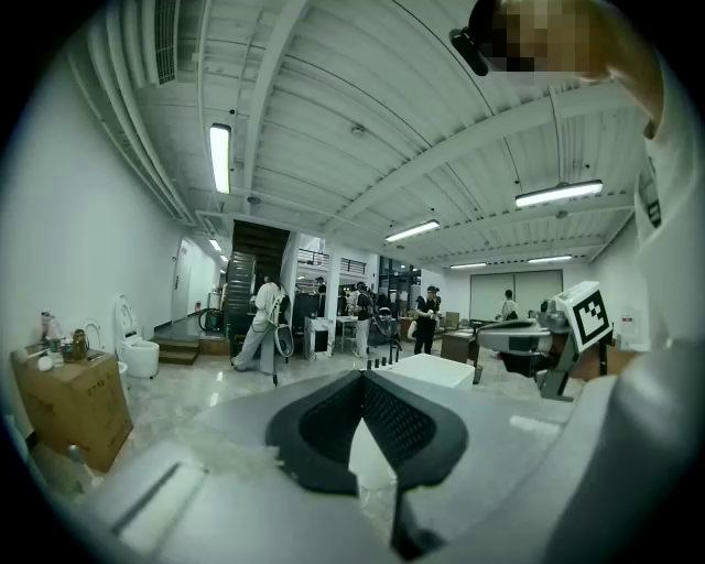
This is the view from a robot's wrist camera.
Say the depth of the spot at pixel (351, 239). roughly 399.7 centimetres
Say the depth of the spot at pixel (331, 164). roughly 177.7 centimetres
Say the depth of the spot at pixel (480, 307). roughly 484.3 centimetres
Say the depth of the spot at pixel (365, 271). roughly 565.7 centimetres
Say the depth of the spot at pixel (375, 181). roughly 204.8 centimetres
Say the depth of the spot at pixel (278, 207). roughly 279.9 centimetres
